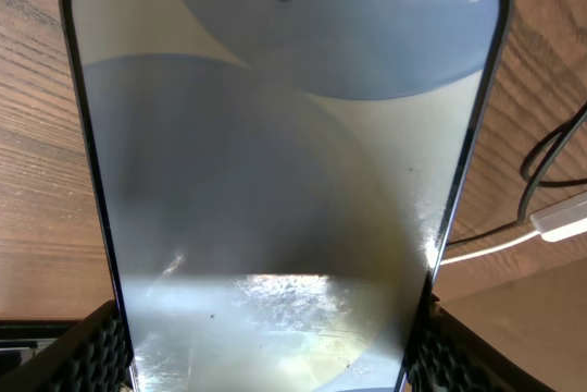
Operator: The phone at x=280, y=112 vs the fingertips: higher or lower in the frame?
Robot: higher
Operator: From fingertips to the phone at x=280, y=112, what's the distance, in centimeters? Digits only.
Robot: 5.8
